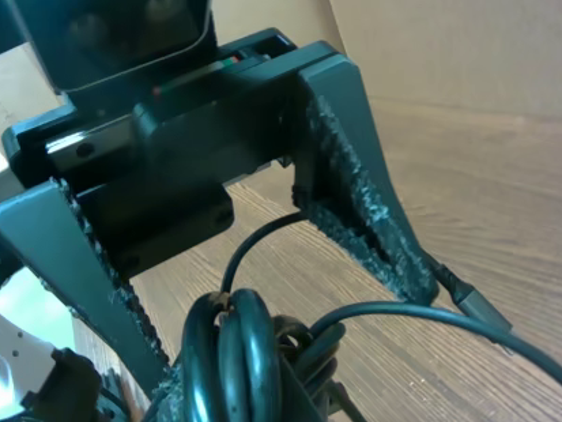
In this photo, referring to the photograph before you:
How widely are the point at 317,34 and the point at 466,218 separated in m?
0.662

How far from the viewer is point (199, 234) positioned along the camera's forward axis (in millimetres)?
171

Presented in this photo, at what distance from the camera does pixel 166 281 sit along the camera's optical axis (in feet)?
2.498

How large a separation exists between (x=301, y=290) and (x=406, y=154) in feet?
1.091

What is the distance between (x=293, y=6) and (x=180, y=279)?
688mm

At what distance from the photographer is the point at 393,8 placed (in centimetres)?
85.3

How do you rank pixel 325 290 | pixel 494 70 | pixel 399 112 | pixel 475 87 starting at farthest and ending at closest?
pixel 399 112
pixel 475 87
pixel 494 70
pixel 325 290

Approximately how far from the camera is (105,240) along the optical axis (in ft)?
0.498

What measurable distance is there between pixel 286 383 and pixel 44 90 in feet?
3.000

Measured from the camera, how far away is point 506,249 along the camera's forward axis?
0.531 metres

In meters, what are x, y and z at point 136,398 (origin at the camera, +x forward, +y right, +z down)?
(0.554, -0.186, 0.240)

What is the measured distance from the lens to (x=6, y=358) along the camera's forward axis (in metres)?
0.365

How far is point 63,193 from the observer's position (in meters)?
0.113

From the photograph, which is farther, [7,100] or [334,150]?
[7,100]

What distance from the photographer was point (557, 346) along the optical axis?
417 mm

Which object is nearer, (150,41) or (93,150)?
(150,41)

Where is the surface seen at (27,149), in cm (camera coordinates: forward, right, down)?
(12.5, -7.5, -1.8)

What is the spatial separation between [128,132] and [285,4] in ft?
3.263

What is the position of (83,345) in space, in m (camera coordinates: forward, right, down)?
(0.705, -0.326, 0.221)

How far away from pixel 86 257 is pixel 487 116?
0.807 m

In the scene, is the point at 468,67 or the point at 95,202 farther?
the point at 468,67

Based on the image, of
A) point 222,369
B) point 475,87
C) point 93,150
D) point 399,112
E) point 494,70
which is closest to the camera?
point 222,369

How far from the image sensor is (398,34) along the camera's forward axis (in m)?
0.879
